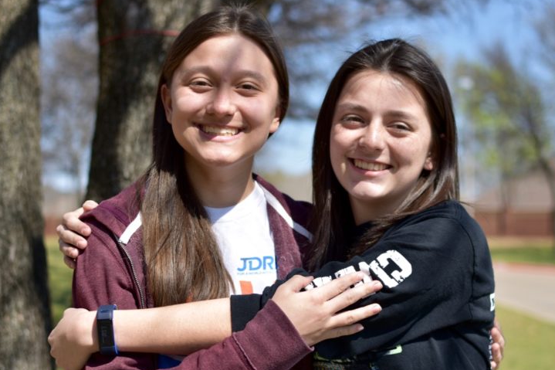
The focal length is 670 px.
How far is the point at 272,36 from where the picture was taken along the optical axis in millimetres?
2025

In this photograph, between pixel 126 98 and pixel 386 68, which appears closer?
pixel 386 68

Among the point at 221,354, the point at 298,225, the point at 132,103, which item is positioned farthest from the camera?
the point at 132,103

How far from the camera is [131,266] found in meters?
1.79

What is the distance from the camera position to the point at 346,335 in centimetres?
173

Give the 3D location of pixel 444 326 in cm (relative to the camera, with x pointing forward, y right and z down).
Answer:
(179, 44, 38)

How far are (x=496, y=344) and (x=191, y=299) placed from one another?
110 cm

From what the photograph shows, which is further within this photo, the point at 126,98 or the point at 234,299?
the point at 126,98

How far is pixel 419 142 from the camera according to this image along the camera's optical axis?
202cm

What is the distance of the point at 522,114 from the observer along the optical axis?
34695mm

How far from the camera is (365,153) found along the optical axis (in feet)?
6.60

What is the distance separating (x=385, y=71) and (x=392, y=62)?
0.12 feet

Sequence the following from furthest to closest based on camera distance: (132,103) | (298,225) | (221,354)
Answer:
1. (132,103)
2. (298,225)
3. (221,354)

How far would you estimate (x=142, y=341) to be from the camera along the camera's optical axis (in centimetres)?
165

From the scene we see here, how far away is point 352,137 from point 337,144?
2.2 inches

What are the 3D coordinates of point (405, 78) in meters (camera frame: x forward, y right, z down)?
(2.03, 0.38, -0.32)

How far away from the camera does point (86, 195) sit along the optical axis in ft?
11.1

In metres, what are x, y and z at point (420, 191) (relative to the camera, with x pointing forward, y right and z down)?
(2.04, 0.43, 0.02)

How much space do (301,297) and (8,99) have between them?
90.2 inches

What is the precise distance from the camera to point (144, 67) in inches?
129

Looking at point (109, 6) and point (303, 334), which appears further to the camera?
point (109, 6)

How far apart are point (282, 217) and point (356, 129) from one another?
372mm

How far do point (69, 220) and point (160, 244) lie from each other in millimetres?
269
